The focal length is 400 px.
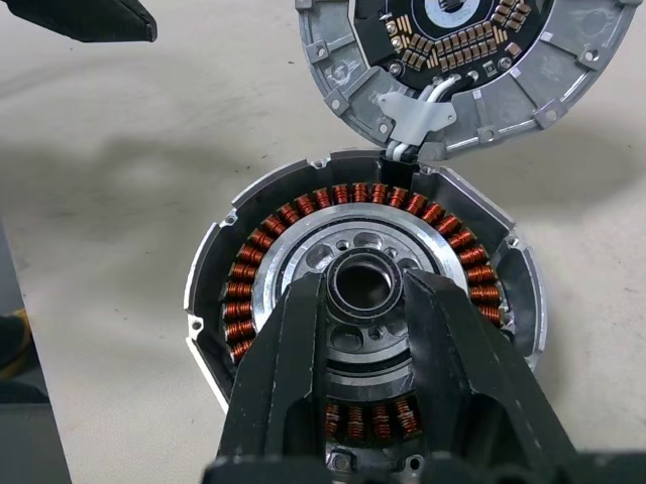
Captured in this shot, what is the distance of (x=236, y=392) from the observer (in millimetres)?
62

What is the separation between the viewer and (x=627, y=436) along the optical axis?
10.7 cm

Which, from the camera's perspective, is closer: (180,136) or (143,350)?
(143,350)

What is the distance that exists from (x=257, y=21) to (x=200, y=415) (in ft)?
0.677

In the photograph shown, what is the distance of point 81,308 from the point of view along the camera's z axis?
0.145 meters

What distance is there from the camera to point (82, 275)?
0.498 feet

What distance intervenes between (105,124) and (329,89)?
0.128m

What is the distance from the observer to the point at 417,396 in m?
0.089

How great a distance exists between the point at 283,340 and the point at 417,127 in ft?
0.261

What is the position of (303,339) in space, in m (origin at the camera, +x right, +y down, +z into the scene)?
(-0.003, 0.017, 0.070)

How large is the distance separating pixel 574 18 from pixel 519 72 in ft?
0.057

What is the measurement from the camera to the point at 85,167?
180 mm

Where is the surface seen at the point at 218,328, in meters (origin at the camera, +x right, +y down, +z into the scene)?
(-0.029, 0.024, 0.113)

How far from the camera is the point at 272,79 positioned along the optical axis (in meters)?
0.196

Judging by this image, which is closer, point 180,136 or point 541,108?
point 541,108

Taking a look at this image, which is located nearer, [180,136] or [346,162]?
[346,162]

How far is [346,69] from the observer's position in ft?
0.400
